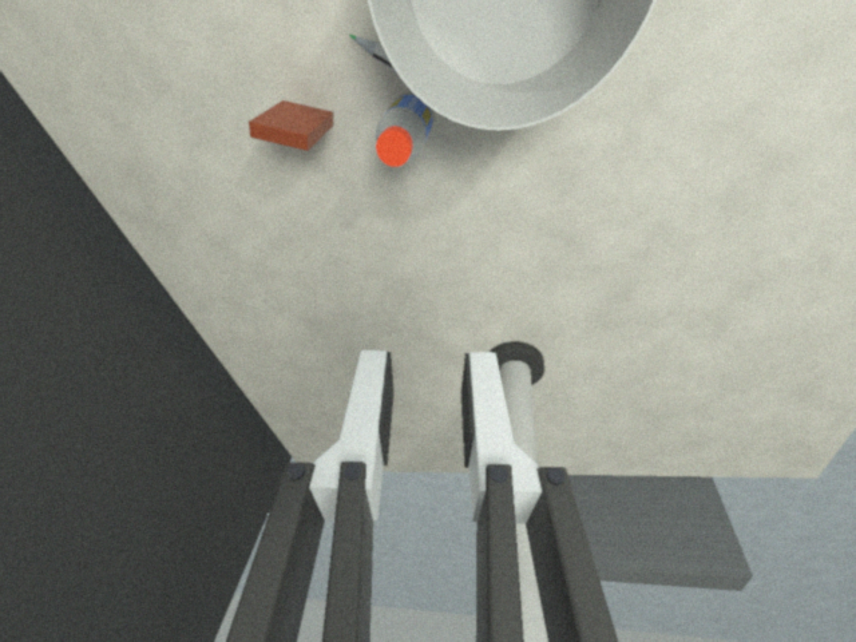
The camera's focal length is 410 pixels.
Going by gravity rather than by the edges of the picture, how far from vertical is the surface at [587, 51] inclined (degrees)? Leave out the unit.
2
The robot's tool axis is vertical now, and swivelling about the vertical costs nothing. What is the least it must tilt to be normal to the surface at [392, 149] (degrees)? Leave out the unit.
0
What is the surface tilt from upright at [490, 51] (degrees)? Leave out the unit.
90
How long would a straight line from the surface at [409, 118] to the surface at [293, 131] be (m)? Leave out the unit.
0.109
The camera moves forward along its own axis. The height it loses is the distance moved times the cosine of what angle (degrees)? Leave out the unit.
42
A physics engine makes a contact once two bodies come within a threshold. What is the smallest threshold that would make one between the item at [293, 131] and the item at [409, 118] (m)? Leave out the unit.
0.061
